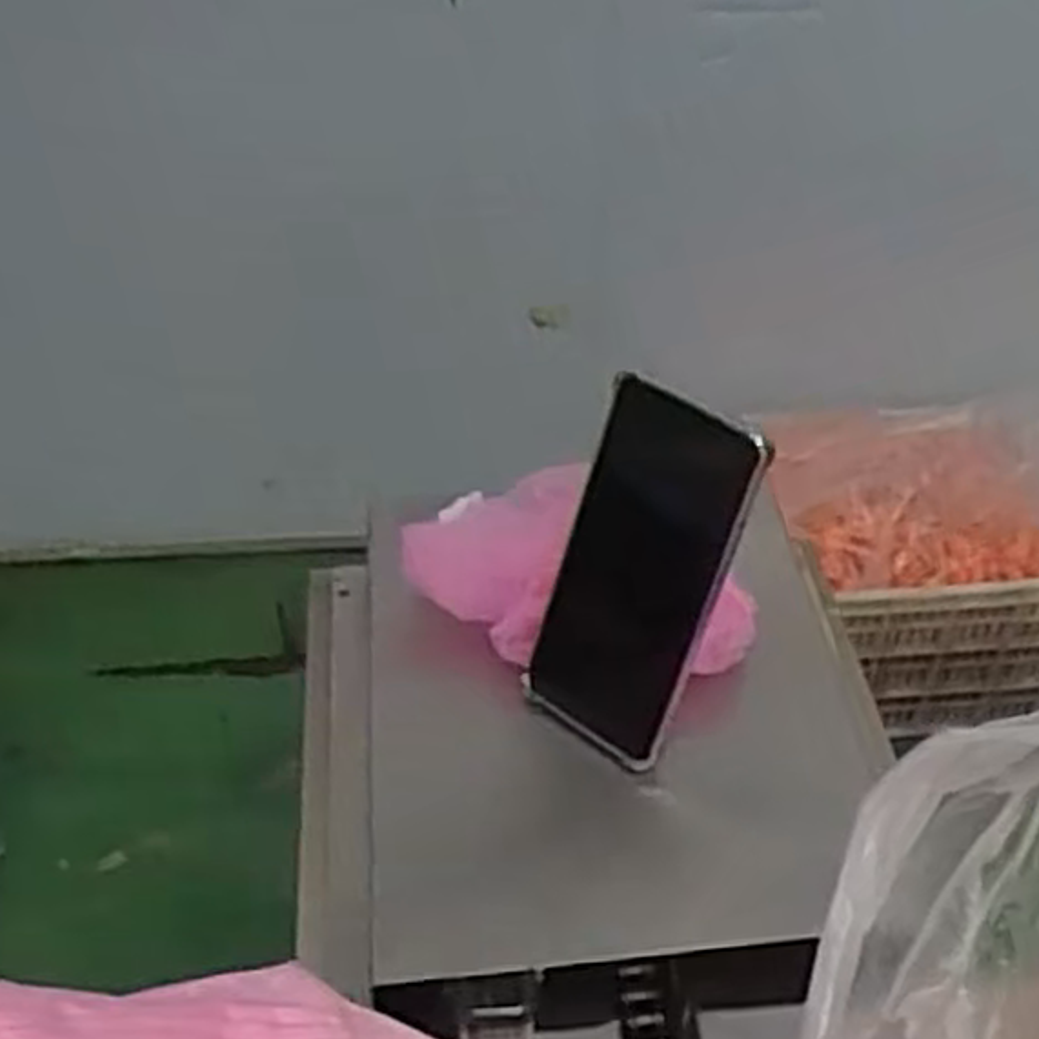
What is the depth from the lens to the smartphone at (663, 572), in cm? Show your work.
Edges: (698, 404), (574, 735)
Physical span across the view ≈ 16.0 cm
Span in the image = √((698 - 574)² + (735 - 404)²) = 353 px
Focal length ≈ 1340 px
Distance from the camera = focal length · physical span / span in the image = 1340 · 16.0 / 353 = 60.7 cm
